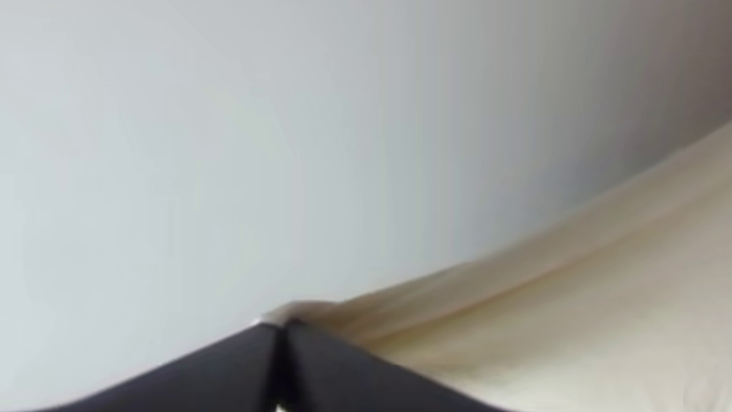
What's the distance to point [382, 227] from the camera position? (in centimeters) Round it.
About 39 centimeters from the camera.
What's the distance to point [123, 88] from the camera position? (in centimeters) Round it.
About 36 centimeters from the camera.
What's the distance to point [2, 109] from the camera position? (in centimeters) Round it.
About 36 centimeters from the camera.
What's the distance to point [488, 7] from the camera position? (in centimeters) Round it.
About 35 centimeters from the camera.
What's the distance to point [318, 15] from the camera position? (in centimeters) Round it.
About 35 centimeters from the camera.
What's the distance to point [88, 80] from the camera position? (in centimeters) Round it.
About 36 centimeters from the camera.
